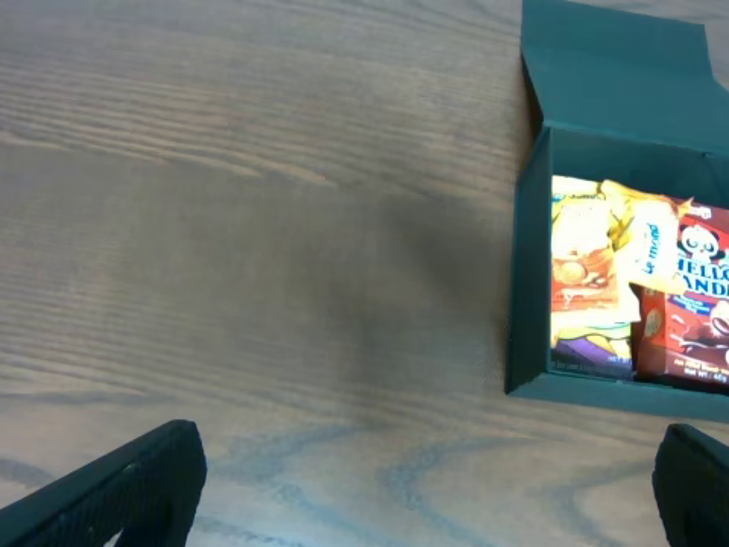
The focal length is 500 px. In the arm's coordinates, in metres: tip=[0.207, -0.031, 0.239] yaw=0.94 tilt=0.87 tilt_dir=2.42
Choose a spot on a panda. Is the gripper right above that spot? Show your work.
Panda: pixel (697, 237)
Spot straight below the gripper: (379, 477)
Offset right in the picture ≈ 0.225 m
Offset up in the picture ≈ 0.167 m
Picture right, in the arm's axes = (cos(yaw), sin(yaw)) = (cos(0.94), sin(0.94)) = (0.590, 0.808)
Picture up, in the arm's axes = (-sin(yaw), cos(yaw)) = (-0.808, 0.590)
Move = offset right × picture right + offset up × picture up = 0.225 × (0.590, 0.808) + 0.167 × (-0.808, 0.590) = (-0.002, 0.280) m
New position = tip + move = (0.207, -0.031) + (-0.002, 0.280) = (0.205, 0.249) m
Length of the move = √((-0.002)² + 0.280²) = 0.280 m
Lined up (within 0.02 m)? 0.280 ≥ 0.02, so no
